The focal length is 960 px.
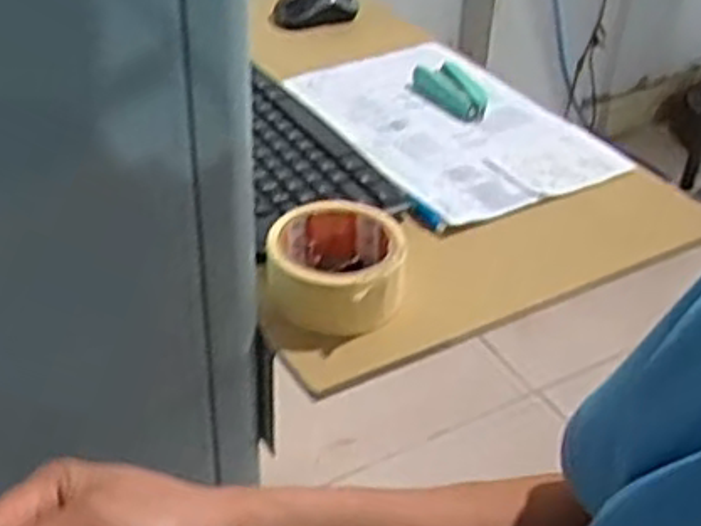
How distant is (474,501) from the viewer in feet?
1.68

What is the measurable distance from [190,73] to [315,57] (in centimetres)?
61.6

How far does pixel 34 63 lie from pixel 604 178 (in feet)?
1.78

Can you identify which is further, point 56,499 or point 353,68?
point 353,68

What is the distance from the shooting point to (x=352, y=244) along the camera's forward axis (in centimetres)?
72.3

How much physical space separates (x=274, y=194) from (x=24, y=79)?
12.82 inches

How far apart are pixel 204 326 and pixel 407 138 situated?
0.35 m

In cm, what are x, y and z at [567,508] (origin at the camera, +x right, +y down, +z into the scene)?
(11.2, 12.7, 49.5)

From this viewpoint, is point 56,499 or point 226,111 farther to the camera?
point 226,111

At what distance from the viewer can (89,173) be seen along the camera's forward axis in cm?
51.8

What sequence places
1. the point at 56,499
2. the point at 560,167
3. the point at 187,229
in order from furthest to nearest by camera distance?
the point at 560,167
the point at 187,229
the point at 56,499

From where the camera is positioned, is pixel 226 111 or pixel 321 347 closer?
pixel 226 111

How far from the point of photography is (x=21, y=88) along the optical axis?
464 mm

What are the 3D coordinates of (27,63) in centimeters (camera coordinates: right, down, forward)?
(-15.5, -9.6, 45.7)

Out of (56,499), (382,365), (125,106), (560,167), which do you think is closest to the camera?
(56,499)

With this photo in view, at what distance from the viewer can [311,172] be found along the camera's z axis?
2.623 feet

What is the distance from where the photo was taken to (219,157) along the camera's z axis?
1.831ft

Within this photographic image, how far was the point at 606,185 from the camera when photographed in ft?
2.80

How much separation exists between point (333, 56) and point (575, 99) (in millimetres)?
1780

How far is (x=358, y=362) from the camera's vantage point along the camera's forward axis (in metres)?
0.65

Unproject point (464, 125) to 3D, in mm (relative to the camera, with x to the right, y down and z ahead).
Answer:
(109, -131, 914)

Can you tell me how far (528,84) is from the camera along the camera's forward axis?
2666 millimetres

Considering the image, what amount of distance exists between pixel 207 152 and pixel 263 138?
11.49 inches
